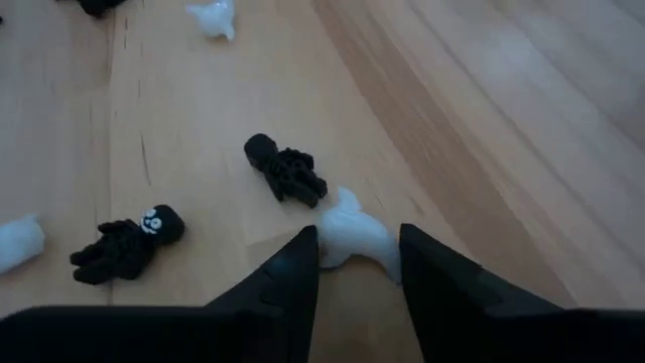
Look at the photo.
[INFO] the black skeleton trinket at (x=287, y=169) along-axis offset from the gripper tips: 1.5cm
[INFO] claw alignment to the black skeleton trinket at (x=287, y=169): left: 2.4cm, up: 1.9cm
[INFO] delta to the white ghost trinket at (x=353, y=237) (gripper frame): left: 0.2cm, up: 0.3cm, back: 0.4cm
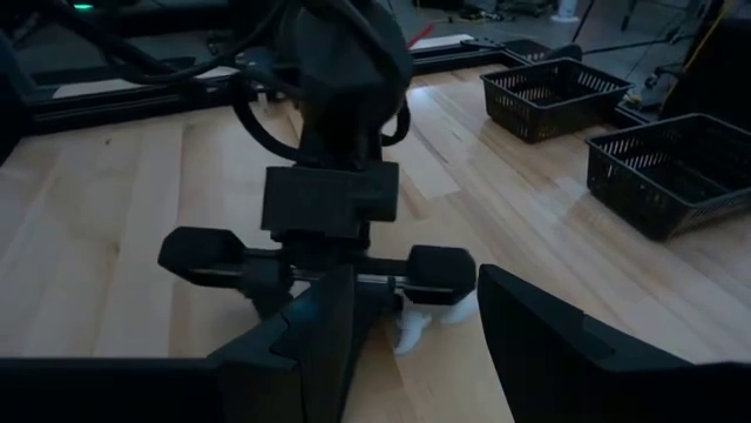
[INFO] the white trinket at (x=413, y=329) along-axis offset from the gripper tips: 12.3cm
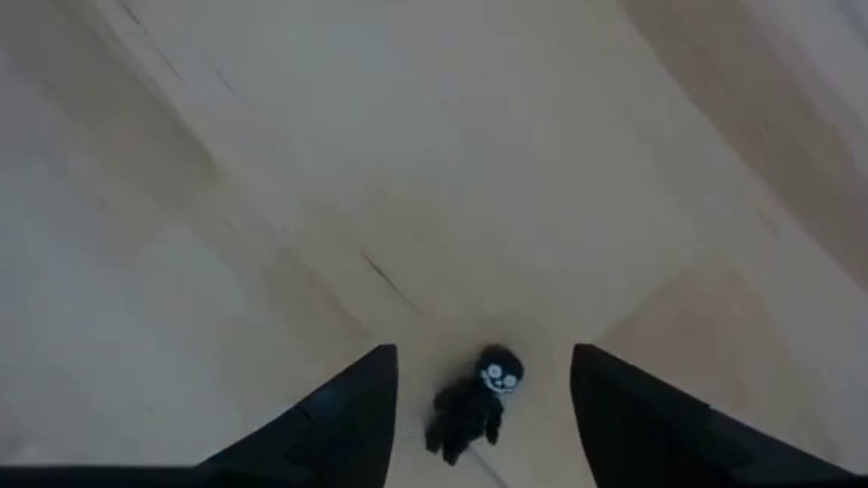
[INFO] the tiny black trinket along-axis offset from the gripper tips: 1.9cm
